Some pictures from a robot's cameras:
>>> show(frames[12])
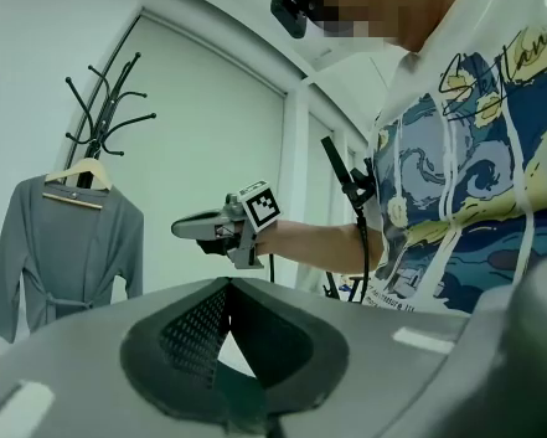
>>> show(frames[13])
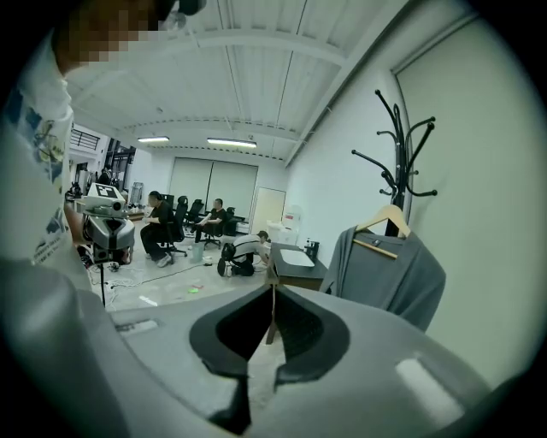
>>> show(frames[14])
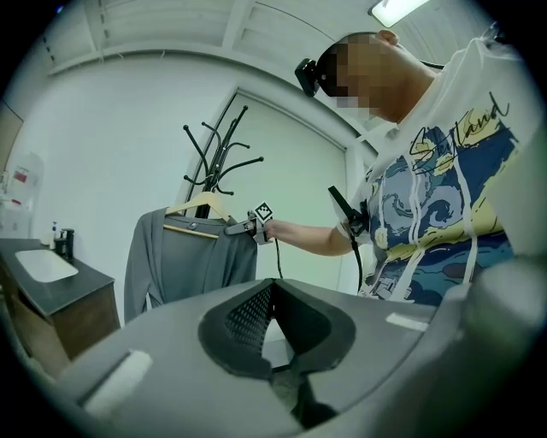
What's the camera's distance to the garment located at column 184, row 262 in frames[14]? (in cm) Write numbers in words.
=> thirty-seven centimetres
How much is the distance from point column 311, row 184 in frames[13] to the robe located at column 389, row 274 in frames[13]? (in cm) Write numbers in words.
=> one hundred eighty-four centimetres
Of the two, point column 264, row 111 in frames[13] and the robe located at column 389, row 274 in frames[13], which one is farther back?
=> point column 264, row 111 in frames[13]
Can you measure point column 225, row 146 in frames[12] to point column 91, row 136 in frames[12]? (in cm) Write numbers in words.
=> eighty-nine centimetres
